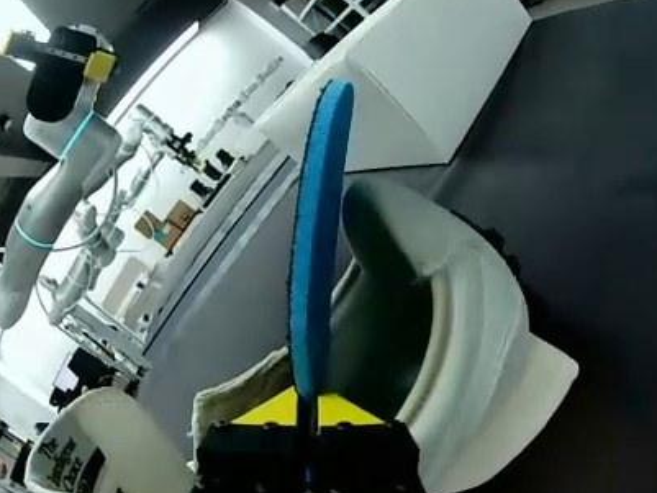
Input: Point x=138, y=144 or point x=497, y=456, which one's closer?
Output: point x=497, y=456
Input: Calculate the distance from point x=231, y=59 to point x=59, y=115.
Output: 458.7 centimeters
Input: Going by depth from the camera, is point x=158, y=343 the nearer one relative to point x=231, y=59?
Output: yes
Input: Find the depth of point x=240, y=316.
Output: 48.8 centimeters
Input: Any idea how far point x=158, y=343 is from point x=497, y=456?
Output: 113.0 centimeters
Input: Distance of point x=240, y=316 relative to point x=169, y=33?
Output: 474.8 centimeters
